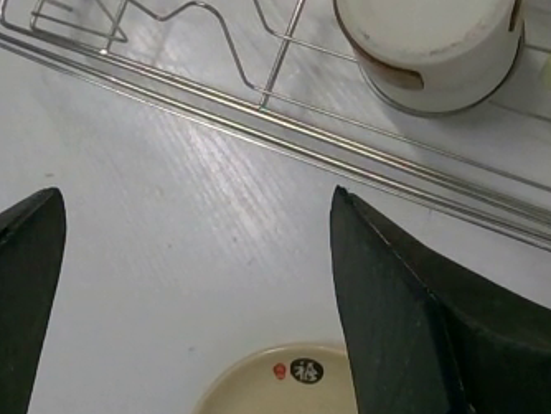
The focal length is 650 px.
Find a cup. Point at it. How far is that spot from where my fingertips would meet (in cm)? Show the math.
Where the fingertips would meet: pixel (194, 206), depth ≈ 14.9 cm
Cup: pixel (431, 5), depth ≈ 23.3 cm
Forward = object depth - fingertip depth = 23.3 - 14.9 = 8.4 cm
Right of the fingertips ≈ 8.2 cm
Down from the fingertips ≈ -6.2 cm
Total distance = sqrt(forward^2 + right^2 + down^2) = sqrt(8.4^2 + 8.2^2 + (-6.2)^2) = 13.3 cm
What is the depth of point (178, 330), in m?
0.38
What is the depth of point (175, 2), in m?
0.41
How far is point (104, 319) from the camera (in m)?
0.40
